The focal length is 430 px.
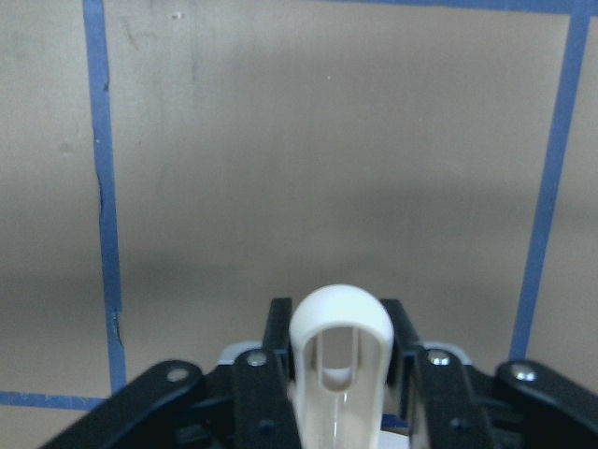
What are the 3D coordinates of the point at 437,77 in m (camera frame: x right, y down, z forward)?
(0.069, -0.075, 0.221)

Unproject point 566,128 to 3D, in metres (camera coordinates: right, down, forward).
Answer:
(0.137, -0.049, 0.225)

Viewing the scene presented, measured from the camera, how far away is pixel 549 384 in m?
0.098

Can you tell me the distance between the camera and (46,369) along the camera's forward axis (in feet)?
0.856

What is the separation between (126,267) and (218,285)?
5.4 centimetres

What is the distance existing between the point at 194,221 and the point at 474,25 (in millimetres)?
178

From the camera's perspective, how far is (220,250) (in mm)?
244

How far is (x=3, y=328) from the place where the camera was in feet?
0.845

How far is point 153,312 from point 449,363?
0.195m

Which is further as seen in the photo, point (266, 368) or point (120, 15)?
point (120, 15)

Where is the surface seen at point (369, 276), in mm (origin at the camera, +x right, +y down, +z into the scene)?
(38, 30, 245)

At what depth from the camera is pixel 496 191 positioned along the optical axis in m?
0.232

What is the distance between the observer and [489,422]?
0.081m

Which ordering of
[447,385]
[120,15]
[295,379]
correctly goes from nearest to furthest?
[447,385] → [295,379] → [120,15]

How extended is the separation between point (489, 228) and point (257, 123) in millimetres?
138

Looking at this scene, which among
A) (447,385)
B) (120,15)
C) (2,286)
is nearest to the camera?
(447,385)

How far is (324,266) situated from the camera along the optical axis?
0.244m

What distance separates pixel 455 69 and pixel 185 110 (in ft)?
0.464

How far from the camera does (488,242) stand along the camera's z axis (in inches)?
9.36

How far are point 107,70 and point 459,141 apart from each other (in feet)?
0.618

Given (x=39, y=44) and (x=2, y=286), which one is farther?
(x=2, y=286)

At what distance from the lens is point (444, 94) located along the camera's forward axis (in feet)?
0.731

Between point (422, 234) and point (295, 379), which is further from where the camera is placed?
point (422, 234)
